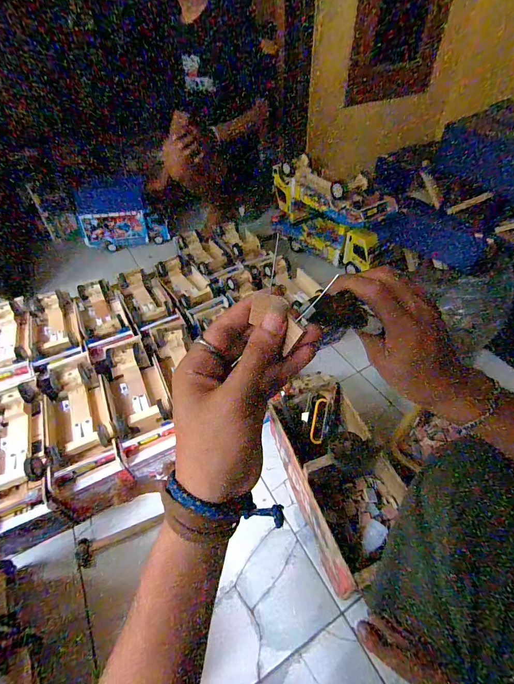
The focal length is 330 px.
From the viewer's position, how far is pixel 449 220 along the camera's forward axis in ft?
3.285

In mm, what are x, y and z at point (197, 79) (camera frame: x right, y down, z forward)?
(-204, -902, 1127)

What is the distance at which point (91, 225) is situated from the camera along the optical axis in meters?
1.266

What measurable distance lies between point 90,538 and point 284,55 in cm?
147.7

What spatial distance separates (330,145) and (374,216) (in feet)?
1.220

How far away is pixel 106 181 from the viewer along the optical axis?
123.3 cm

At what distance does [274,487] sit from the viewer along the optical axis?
73.6cm

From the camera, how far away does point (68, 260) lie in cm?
127.0

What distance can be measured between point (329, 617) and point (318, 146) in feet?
4.493

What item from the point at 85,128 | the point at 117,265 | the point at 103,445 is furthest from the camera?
the point at 117,265

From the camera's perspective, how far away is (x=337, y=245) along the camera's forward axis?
1.182 meters

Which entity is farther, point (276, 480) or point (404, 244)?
point (404, 244)

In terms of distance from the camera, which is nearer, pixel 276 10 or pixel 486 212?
pixel 486 212

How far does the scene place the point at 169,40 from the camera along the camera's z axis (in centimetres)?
106.2

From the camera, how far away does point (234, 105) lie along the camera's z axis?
46.37 inches

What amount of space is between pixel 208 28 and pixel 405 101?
2.195 feet

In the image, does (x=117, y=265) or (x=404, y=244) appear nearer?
(x=404, y=244)

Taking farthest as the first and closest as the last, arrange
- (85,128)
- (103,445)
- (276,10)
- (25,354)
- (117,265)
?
1. (117,265)
2. (85,128)
3. (276,10)
4. (25,354)
5. (103,445)

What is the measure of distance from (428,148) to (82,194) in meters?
1.188

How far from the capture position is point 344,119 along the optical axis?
117.2 cm

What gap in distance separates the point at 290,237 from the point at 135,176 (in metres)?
0.643

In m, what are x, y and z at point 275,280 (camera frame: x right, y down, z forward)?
(0.060, -0.196, 1.037)

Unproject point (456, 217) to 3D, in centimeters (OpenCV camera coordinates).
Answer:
(59.8, -37.2, 98.2)
